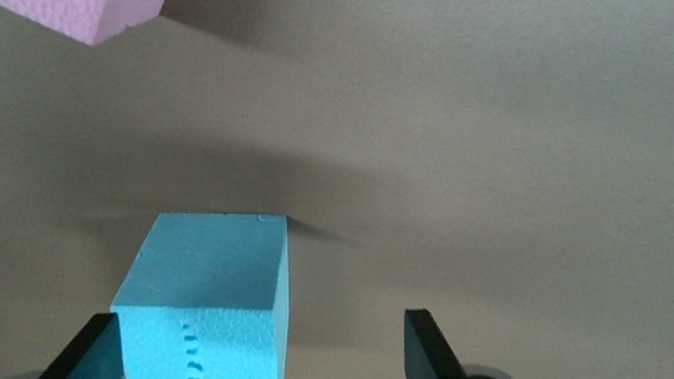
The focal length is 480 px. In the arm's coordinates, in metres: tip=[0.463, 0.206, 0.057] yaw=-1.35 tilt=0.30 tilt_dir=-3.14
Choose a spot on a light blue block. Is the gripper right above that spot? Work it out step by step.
Light blue block: pixel (202, 300)
Going straight down, the gripper lands at: (265, 302)
Offset right in the picture ≈ -0.023 m
Offset up in the picture ≈ 0.002 m
Picture right, in the arm's axes = (cos(yaw), sin(yaw)) = (cos(-1.35), sin(-1.35)) = (0.219, -0.976)
Picture up, in the arm's axes = (-sin(yaw), cos(yaw)) = (0.976, 0.219)
Move = offset right × picture right + offset up × picture up = -0.023 × (0.219, -0.976) + 0.002 × (0.976, 0.219) = (-0.003, 0.023) m
Target = tip + move = (0.463, 0.206) + (-0.003, 0.023) = (0.460, 0.229) m
Distance to move = √((-0.003)² + 0.023²) = 0.023 m
Lined up (within 0.02 m)? 0.023 ≥ 0.02, so no
